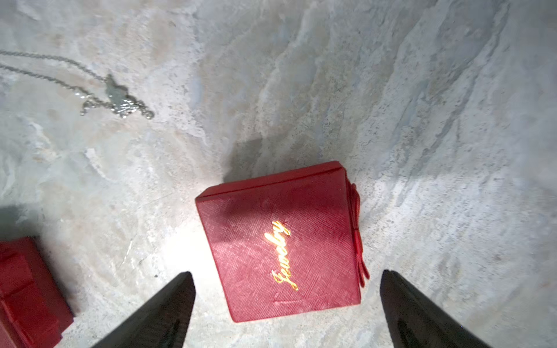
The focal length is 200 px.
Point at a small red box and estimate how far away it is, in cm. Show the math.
Location: (279, 221)
Endpoints: (214, 259), (358, 230)
Size in the image = sqrt((358 - 214)^2 + (259 - 230)^2) = 147 px
Physical size: about 8.9 cm
Distance = focal length * physical size / size in the image = 200 * 8.9 / 147 = 12.1 cm
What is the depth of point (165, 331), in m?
0.070
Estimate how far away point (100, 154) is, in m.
0.139
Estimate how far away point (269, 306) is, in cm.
12.7
